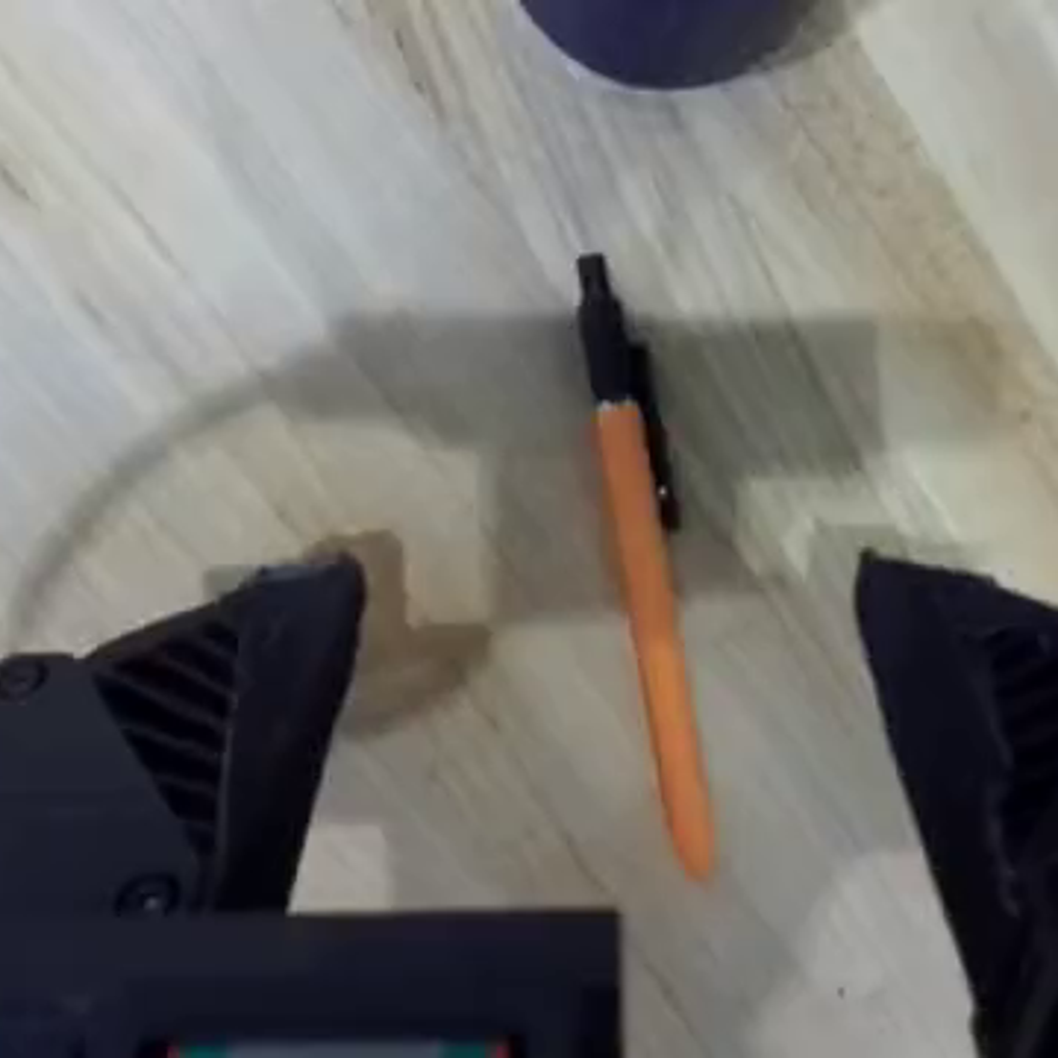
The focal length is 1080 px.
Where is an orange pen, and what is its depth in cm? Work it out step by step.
Position in the image: (633, 451)
Endpoints: (604, 259), (699, 878)
Apparent size = sqrt((699 - 604)**2 + (878 - 259)**2) = 626 px
Physical size ~ 14.6 cm
Distance = focal length * physical size / apparent size = 1080 * 14.6 / 626 = 25.2 cm
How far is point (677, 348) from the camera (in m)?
0.25
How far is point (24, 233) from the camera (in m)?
0.23
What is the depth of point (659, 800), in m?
0.26
